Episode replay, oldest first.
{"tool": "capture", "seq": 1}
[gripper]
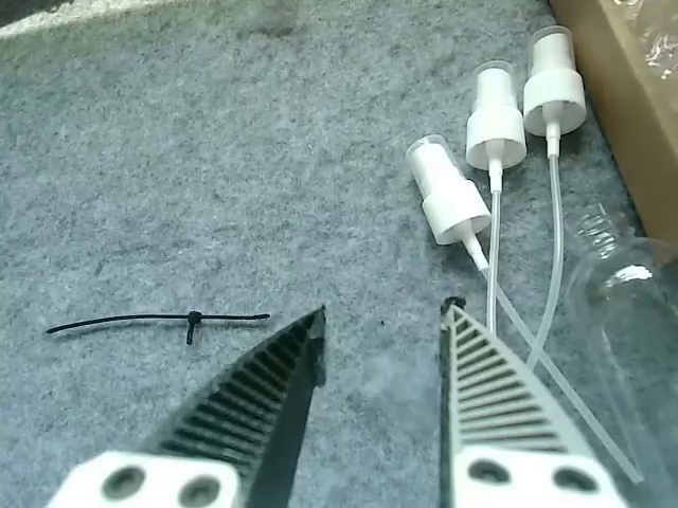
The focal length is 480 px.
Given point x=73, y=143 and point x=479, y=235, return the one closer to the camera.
point x=479, y=235

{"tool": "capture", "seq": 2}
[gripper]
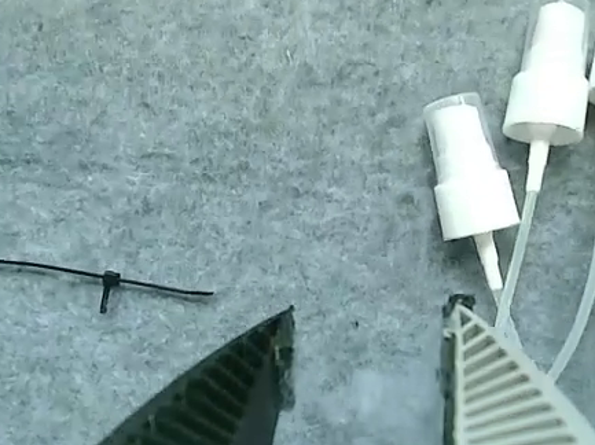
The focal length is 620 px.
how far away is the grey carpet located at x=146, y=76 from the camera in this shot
0.212 m

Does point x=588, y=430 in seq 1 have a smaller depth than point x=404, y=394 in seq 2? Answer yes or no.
yes

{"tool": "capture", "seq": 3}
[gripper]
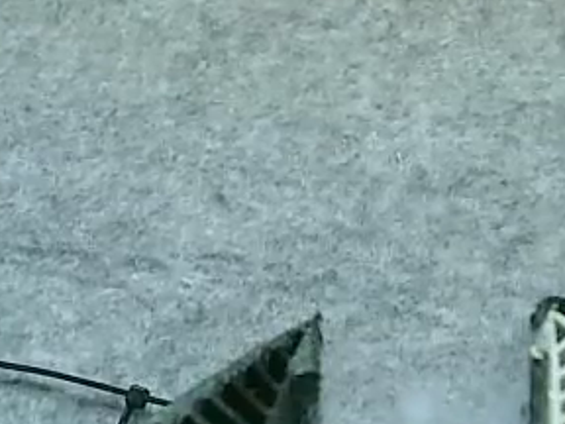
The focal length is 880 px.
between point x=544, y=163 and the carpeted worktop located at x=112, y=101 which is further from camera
the carpeted worktop located at x=112, y=101

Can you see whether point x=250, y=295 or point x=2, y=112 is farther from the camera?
point x=2, y=112

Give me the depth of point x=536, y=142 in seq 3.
0.239 m

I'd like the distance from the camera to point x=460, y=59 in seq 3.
0.257 m

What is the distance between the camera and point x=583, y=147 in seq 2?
0.193 m

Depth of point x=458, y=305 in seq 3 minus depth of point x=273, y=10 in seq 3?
-0.058 m

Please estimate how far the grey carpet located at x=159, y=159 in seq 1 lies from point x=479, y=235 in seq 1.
0.163 m

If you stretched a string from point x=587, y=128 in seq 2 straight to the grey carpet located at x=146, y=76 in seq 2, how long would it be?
0.144 m

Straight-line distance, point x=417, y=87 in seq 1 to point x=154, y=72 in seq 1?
0.148 m

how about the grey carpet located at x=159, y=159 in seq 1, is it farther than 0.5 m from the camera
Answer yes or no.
no

